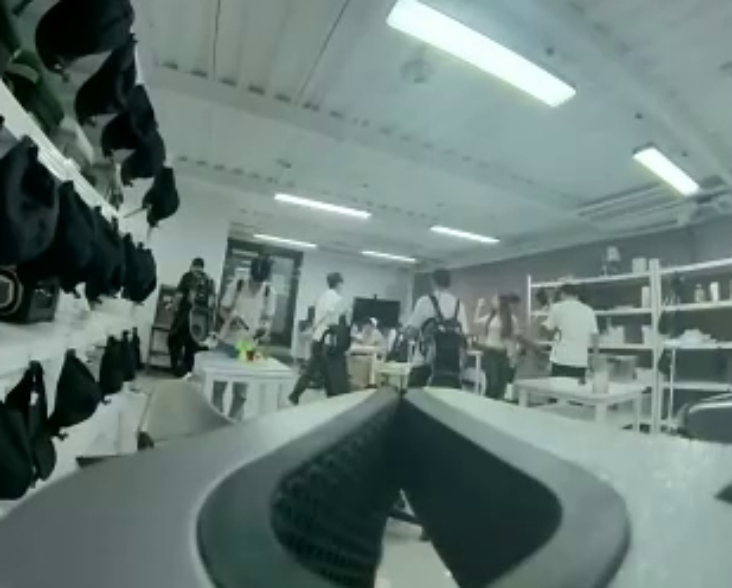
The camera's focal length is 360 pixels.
Depth of the point at [588, 157] from the viewer?
9.7 feet
Figure out whether the point at [628, 250] or the point at [456, 96] is nearer the camera.
The point at [456, 96]
How much farther from the viewer is the point at [662, 224] than the point at [389, 20]?
7.3 feet
Work out how far the point at [157, 195] is from the camera's viewpoint.
5.1 feet
Is the point at [344, 84] more distant from the camera than 9.8 feet? (Y/N)
N
What's the as-the-crow-flies distance from the point at [157, 195] to the point at [588, 157]?
11.8 feet
